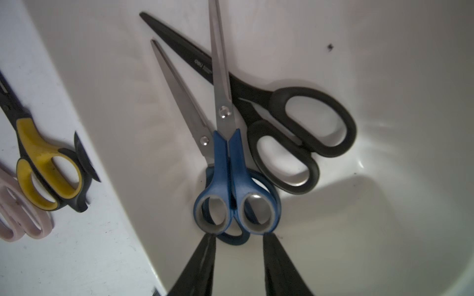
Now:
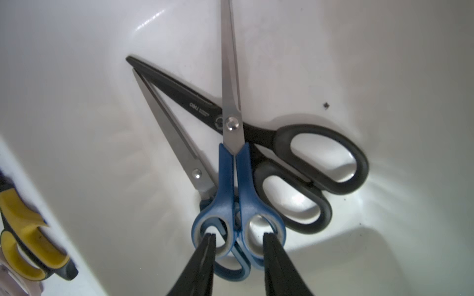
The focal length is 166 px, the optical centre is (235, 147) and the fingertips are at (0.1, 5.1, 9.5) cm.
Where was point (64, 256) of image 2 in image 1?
[75, 188]
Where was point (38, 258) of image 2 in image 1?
[52, 188]
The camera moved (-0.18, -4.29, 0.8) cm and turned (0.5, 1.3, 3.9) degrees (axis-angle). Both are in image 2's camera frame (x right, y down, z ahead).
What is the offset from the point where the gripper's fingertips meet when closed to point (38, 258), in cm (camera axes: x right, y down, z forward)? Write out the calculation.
In image 1: (52, 188)
Lens distortion: small, but non-square pixels can throw off triangulation
Estimated depth ≈ 14.8 cm
Right of the camera ≈ -17.6 cm
Down from the camera ≈ 9.3 cm
Offset = (right, down, depth) - fingertips = (-17.6, 9.3, 14.8) - (0.1, 5.1, 9.5) = (-17.7, 4.2, 5.3) cm
Would closing now pinch that exact spot? no
